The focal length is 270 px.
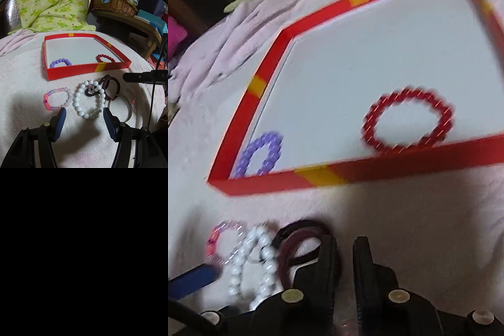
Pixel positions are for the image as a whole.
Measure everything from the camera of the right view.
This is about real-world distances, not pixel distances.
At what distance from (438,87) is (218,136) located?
30.6cm

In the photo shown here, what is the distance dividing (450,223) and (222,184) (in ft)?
0.62

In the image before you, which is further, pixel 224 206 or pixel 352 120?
pixel 224 206

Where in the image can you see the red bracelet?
[408, 119]

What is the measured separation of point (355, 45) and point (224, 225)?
23.1 cm

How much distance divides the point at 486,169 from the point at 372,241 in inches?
3.16

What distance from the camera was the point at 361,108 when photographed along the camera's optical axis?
0.703 ft

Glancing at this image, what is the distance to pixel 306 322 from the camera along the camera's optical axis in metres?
0.07

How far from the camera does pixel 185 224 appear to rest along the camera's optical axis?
0.976 feet

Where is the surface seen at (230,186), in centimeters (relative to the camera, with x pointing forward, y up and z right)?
(23.1, -1.7, -9.5)

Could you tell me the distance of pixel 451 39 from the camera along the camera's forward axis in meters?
0.20

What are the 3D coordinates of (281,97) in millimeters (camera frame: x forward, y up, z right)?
(298, 80, -62)

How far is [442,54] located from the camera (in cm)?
19.9

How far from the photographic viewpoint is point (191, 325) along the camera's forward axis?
0.174 feet

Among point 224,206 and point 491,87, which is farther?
point 224,206

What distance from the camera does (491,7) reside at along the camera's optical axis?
16.4cm

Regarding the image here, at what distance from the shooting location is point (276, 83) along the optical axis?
32.6 centimetres

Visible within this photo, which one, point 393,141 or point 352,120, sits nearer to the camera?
point 393,141
